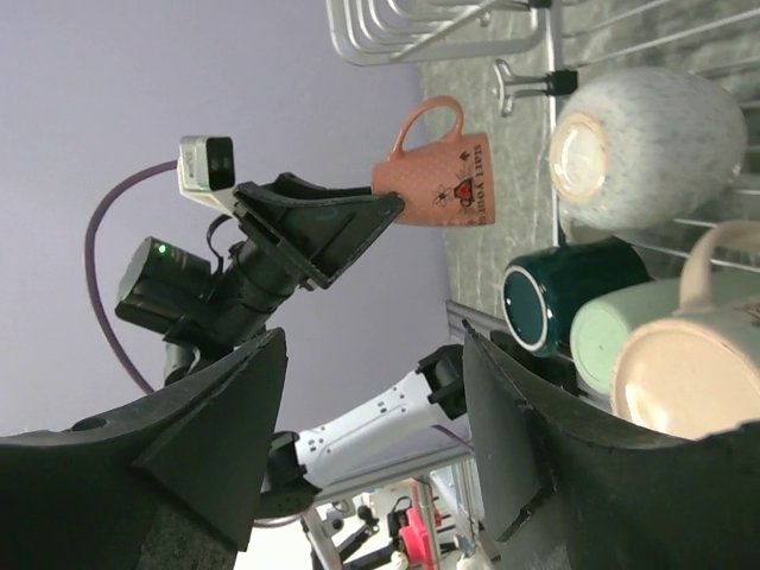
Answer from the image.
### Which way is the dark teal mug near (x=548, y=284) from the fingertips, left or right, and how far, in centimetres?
12.0 to the right

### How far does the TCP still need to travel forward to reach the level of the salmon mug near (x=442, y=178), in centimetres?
18.8

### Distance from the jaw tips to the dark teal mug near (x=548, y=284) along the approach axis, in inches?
5.4

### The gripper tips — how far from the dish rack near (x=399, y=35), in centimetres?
18.8

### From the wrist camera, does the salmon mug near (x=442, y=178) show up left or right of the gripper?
right

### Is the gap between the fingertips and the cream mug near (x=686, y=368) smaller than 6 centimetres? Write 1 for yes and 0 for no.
0

